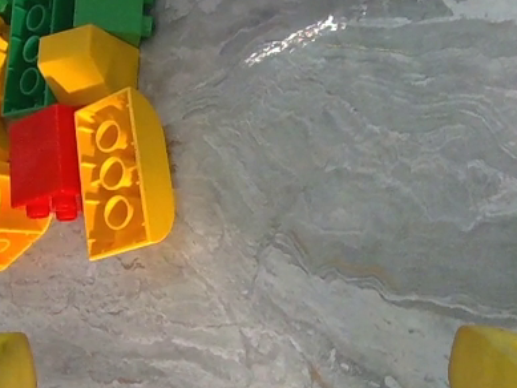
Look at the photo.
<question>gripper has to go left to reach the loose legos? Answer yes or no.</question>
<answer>Yes.</answer>
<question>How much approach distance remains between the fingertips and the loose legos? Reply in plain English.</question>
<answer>About 13.4 centimetres, forward only.</answer>
